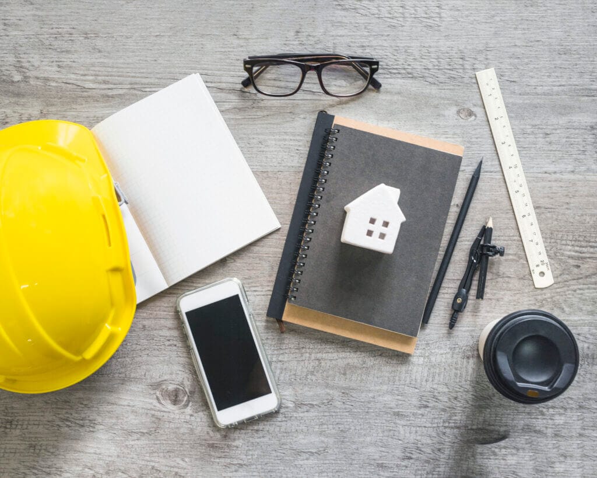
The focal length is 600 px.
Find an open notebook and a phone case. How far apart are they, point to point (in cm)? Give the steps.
Open notebook: at (181, 185), depth ~ 57.9 cm
Phone case: at (257, 344), depth ~ 58.0 cm
Offset in the image plane ~ 16.9 cm
Depth offset = 58.0 - 57.9 = 0.1 cm
Distance = sqrt(offset in the image plane**2 + depth offset**2) = sqrt(16.9**2 + 0.1**2) = 16.9 cm
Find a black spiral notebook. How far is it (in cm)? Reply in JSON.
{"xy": [353, 269], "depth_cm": 57.1}
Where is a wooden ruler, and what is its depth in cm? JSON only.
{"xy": [514, 177], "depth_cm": 58.2}
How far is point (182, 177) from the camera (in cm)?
57.9
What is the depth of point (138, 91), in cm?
58.8
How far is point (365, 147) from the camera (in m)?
0.575
